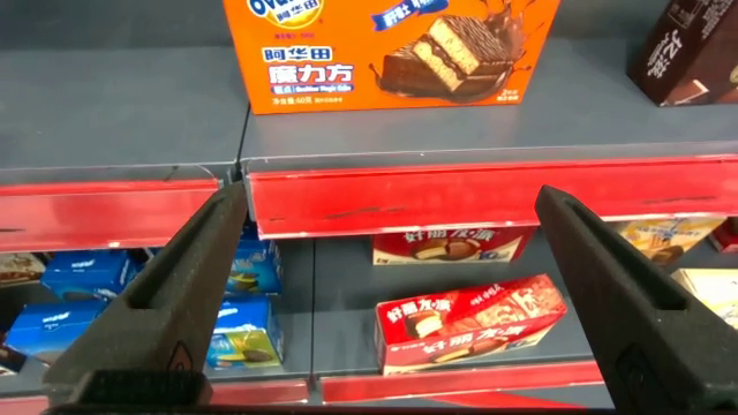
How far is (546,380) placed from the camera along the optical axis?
1.750 feet

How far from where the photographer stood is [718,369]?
6.5cm

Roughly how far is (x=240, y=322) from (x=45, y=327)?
21.2cm

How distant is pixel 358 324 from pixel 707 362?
1.675 feet

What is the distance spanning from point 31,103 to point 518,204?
0.317 metres

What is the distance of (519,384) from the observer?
1.747 feet

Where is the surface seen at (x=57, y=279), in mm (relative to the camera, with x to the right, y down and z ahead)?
(-376, 89, 454)

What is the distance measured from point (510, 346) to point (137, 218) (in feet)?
1.547

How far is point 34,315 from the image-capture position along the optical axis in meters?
0.423

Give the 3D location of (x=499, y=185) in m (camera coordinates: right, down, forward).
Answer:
(0.078, -0.012, 0.221)

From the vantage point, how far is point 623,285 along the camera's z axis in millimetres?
82

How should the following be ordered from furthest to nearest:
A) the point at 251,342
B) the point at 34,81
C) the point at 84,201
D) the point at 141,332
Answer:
1. the point at 251,342
2. the point at 34,81
3. the point at 84,201
4. the point at 141,332

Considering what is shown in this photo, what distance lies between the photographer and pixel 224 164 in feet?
0.696

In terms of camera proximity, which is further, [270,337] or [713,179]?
[270,337]

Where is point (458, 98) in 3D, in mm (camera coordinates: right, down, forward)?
(58, -69, 240)

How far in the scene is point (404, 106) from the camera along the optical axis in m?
0.241

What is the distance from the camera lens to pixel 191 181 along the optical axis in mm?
213

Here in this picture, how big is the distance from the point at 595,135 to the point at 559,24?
13.3 centimetres

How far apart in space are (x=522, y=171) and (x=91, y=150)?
0.820 ft

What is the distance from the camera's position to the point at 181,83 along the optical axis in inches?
10.17

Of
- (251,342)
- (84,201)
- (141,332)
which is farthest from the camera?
(251,342)

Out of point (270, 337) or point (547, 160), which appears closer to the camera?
point (547, 160)

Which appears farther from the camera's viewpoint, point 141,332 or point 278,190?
point 278,190
